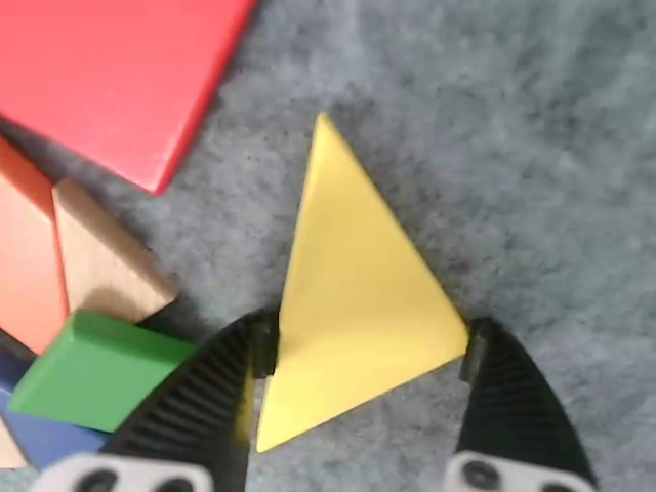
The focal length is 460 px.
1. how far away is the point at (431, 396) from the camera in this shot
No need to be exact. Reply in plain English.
I'd estimate 129 millimeters.
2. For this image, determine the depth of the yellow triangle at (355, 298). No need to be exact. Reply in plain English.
Roughly 107 millimeters.
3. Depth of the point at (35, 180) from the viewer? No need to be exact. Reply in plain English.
It's about 103 millimeters away.
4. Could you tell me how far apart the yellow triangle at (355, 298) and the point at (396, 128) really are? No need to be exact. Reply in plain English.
About 39 millimeters apart.
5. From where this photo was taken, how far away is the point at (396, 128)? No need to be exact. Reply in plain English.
Roughly 92 millimeters from the viewpoint.
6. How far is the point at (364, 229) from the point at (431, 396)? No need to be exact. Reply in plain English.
About 58 millimeters, straight-line.
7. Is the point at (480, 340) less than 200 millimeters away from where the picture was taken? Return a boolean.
True
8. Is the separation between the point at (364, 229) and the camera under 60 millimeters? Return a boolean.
False
